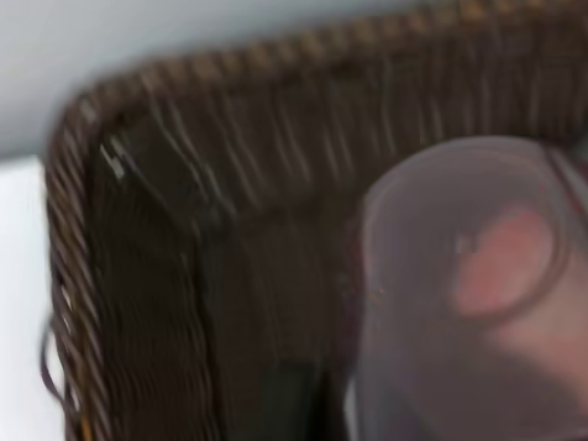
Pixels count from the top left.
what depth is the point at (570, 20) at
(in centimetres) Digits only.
28.6
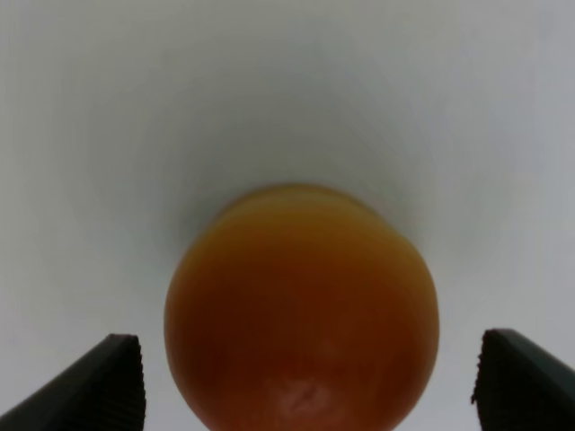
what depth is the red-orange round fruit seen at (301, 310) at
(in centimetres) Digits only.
11.3
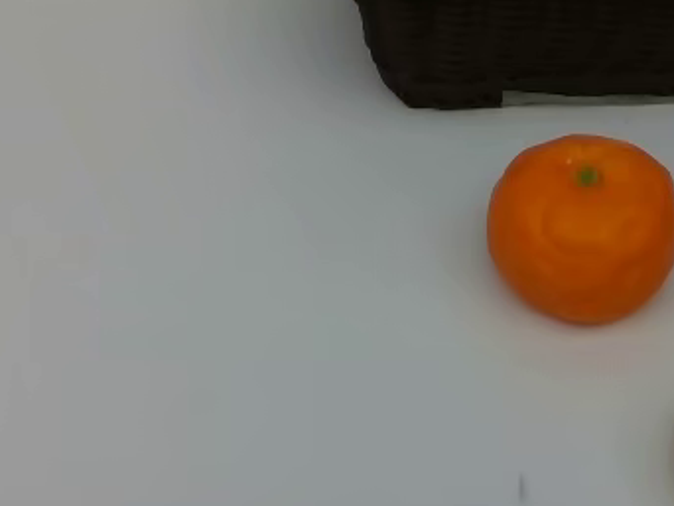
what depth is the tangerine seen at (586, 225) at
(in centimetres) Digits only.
40.7
